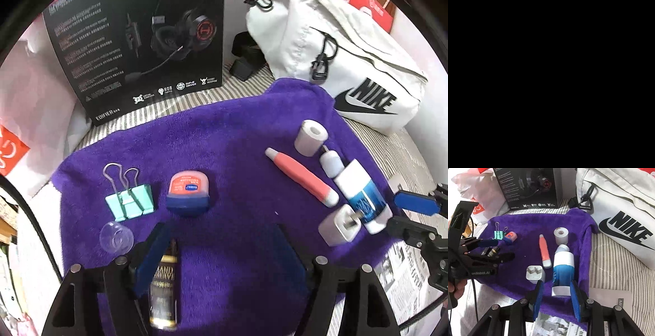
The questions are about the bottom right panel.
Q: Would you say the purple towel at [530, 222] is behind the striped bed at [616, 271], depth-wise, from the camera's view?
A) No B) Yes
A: B) Yes
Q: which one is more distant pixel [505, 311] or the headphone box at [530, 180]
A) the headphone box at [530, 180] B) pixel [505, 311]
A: A) the headphone box at [530, 180]
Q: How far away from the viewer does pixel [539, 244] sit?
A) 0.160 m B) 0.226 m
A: B) 0.226 m
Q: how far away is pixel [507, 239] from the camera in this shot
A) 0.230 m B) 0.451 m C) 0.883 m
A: A) 0.230 m
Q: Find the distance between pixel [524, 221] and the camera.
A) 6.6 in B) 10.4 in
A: B) 10.4 in
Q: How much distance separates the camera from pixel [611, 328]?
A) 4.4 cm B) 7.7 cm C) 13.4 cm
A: A) 4.4 cm
